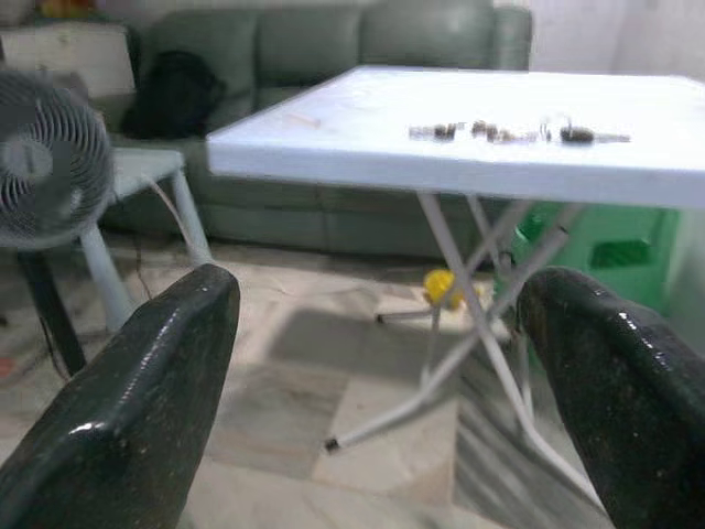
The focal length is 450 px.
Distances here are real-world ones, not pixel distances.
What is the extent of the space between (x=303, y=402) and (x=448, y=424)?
0.35 metres

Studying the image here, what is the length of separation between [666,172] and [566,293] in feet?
1.48

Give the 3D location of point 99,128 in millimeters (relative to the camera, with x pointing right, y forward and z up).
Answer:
(-395, 703, 208)

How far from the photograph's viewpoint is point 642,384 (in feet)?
0.21

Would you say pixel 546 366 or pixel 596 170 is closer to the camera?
pixel 546 366

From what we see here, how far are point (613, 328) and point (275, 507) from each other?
94.3 cm

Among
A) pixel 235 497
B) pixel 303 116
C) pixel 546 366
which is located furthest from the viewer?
pixel 235 497

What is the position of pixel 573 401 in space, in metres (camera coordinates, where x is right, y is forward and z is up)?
(0.041, 0.082, -0.026)

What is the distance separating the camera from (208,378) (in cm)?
8.0

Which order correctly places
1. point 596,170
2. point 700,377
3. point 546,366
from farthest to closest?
point 596,170, point 546,366, point 700,377

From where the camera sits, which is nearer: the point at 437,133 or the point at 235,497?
the point at 437,133

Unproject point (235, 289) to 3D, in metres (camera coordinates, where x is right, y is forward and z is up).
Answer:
(-0.026, 0.099, -0.006)

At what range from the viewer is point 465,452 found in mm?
965

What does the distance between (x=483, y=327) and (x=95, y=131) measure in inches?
28.11

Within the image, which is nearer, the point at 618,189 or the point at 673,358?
the point at 673,358

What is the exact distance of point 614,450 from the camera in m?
0.07

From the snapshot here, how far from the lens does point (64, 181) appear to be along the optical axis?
674 millimetres

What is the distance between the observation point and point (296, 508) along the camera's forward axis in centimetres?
86.8

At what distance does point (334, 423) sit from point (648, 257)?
33.26 inches

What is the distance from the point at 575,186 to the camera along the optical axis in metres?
0.46

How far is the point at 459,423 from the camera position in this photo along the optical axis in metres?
1.03

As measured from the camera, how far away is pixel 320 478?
919mm

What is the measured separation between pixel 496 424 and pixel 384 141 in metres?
0.77
